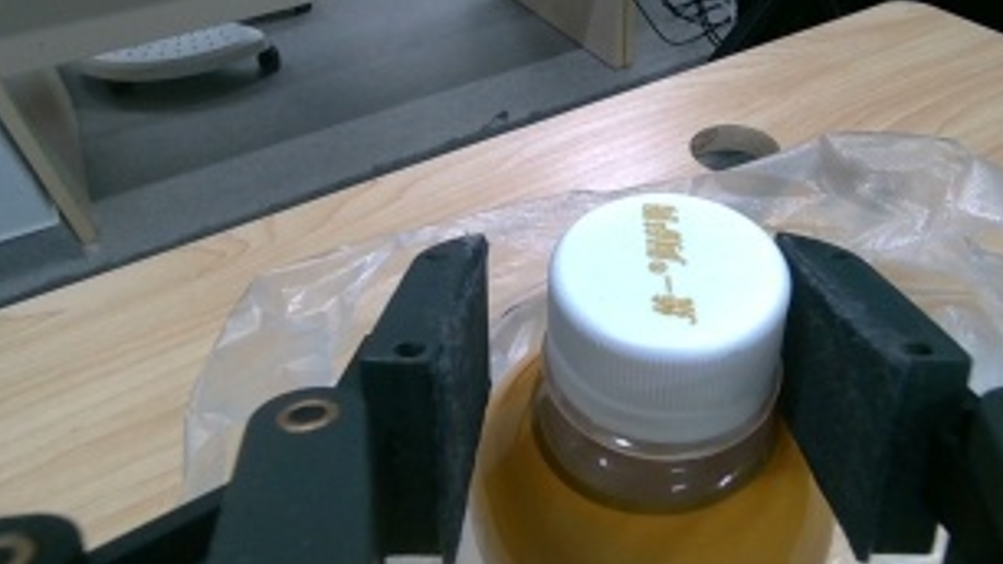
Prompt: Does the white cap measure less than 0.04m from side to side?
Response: Yes.

